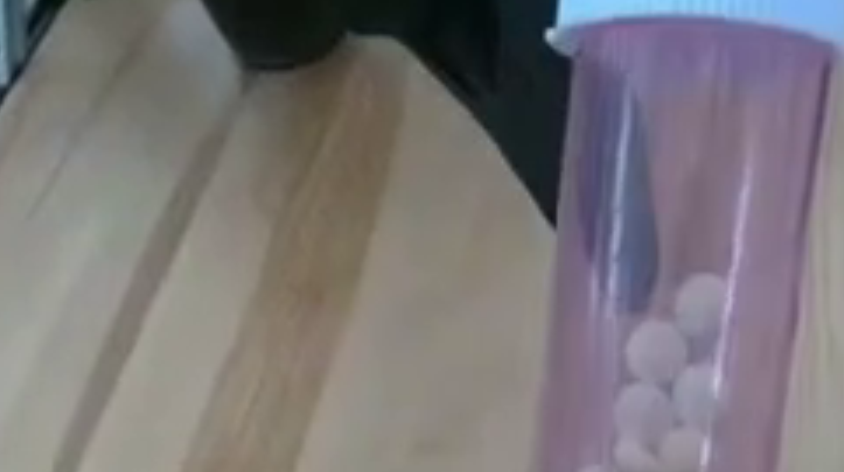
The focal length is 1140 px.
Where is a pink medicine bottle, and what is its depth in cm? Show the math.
Position in the image: (705, 22)
Edges: (550, 322), (788, 364)
Span in the image = sqrt((788 - 550)**2 + (364 - 322)**2) = 242 px
Actual span ~ 2.3 cm
Distance = focal length * actual span / span in the image = 1140 * 2.3 / 242 = 10.8 cm
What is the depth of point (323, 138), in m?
0.542
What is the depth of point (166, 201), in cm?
53.4
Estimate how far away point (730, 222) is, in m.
0.106
